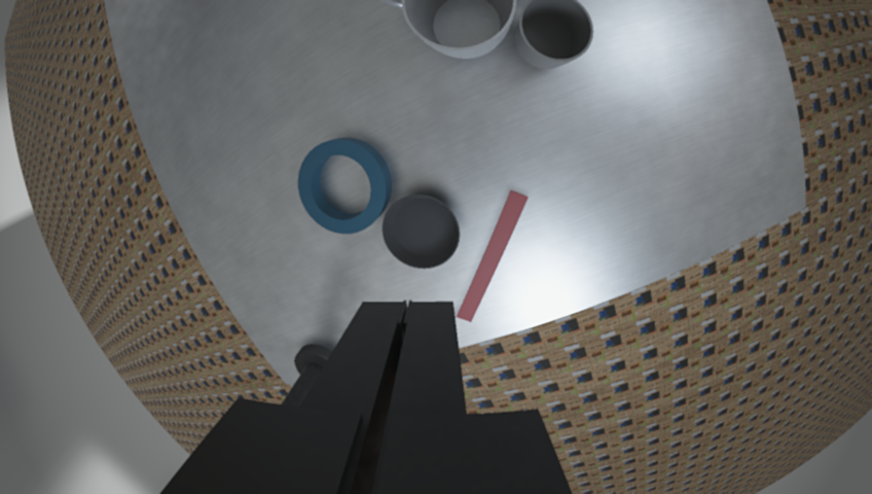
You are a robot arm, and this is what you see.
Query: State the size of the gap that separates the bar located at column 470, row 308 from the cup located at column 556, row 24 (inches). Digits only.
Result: 5
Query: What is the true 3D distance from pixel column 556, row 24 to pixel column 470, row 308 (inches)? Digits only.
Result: 14
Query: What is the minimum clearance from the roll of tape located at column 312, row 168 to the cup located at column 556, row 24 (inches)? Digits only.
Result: 7
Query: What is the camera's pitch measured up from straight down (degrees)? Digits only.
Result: 25
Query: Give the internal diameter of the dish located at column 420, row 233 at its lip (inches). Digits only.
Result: 3
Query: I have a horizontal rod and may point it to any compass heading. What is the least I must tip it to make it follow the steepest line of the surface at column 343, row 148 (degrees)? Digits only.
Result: 0
